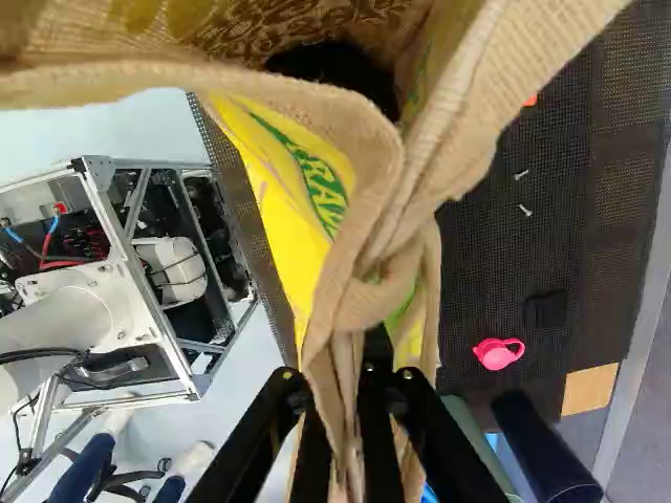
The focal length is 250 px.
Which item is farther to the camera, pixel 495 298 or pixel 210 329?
pixel 210 329

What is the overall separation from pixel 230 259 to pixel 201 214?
19.8 cm

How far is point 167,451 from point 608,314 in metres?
2.185

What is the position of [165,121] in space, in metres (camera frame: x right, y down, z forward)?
(-0.638, -0.501, 0.869)

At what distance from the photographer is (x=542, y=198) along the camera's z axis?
14.33 inches

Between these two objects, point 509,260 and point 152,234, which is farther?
point 152,234

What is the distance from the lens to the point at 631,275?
1.338ft

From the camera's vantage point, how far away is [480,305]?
16.82 inches

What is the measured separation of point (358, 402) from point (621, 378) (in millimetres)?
697

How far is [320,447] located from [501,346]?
444 mm

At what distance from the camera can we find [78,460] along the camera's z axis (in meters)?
1.184

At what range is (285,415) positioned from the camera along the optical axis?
4.61 inches

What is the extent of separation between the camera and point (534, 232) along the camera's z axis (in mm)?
382

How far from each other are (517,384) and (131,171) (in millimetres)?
922

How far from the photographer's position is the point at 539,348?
1.499 feet

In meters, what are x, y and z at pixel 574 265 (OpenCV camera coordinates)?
(0.369, 0.005, 0.401)

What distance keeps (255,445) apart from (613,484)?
98.6 cm

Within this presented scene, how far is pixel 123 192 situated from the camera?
0.526m

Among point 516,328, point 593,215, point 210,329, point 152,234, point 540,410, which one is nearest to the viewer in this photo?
point 593,215

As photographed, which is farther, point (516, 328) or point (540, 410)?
point (540, 410)

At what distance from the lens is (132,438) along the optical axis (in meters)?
1.473

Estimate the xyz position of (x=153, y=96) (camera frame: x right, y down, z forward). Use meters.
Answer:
(-0.664, -0.573, 0.843)

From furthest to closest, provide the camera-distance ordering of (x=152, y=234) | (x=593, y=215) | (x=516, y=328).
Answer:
(x=152, y=234) > (x=516, y=328) > (x=593, y=215)
